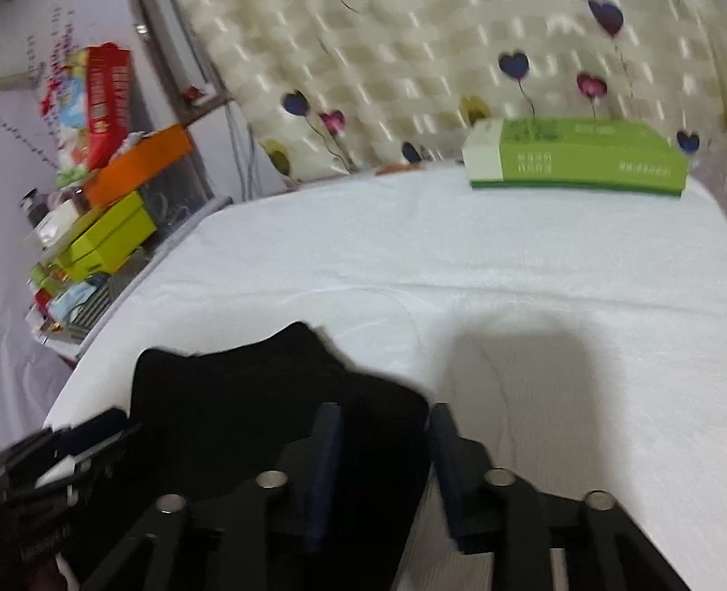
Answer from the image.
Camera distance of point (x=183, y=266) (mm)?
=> 432 millimeters
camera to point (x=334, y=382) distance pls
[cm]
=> 16.2 centimeters
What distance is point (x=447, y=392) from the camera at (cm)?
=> 16.7 centimeters
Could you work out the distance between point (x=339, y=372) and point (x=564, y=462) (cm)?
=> 11.6 centimeters
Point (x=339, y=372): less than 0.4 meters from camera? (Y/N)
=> Y
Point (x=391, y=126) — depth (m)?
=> 0.453 meters
